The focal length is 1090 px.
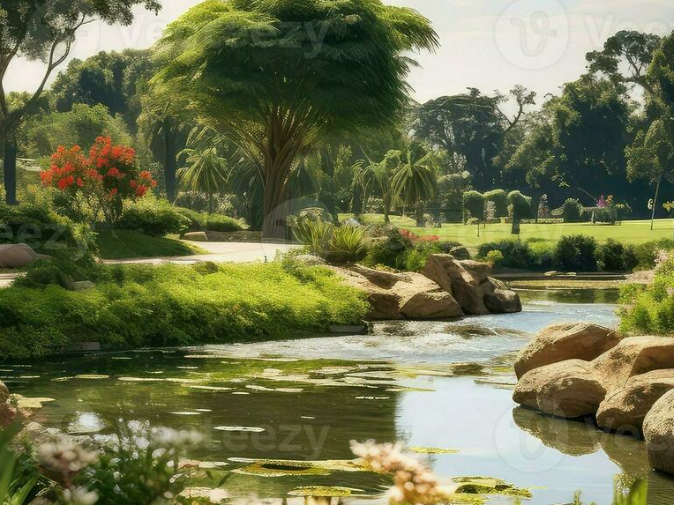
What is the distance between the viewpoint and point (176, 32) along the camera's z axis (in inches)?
1472

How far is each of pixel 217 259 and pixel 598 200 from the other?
197 ft

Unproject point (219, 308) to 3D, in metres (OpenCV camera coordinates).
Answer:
(-1.82, 0.85, 16.71)

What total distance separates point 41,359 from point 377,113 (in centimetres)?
2307

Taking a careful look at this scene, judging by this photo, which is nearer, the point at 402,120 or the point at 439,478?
the point at 439,478

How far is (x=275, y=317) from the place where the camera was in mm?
17314

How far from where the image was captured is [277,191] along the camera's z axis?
37.7 meters

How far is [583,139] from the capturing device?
79.5 metres

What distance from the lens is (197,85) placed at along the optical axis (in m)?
34.9

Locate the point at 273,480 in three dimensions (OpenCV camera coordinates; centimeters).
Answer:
(-41, 149, 709)

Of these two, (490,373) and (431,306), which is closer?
(490,373)

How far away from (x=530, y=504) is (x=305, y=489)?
1.36 meters

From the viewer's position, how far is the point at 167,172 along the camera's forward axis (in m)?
60.5

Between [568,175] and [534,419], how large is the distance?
71973 millimetres

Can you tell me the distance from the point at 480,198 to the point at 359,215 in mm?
9667

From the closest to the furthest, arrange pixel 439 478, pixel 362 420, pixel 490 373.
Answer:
pixel 439 478, pixel 362 420, pixel 490 373

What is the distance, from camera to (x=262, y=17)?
34111 mm

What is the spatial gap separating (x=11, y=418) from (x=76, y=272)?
8.72 m

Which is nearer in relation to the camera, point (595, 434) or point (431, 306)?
point (595, 434)

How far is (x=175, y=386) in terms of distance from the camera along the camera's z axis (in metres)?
11.4

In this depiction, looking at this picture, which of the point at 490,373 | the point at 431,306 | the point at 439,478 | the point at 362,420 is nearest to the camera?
the point at 439,478

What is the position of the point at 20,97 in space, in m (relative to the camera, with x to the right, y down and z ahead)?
(-19.66, -9.67, 66.68)

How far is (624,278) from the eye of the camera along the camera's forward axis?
34.4m
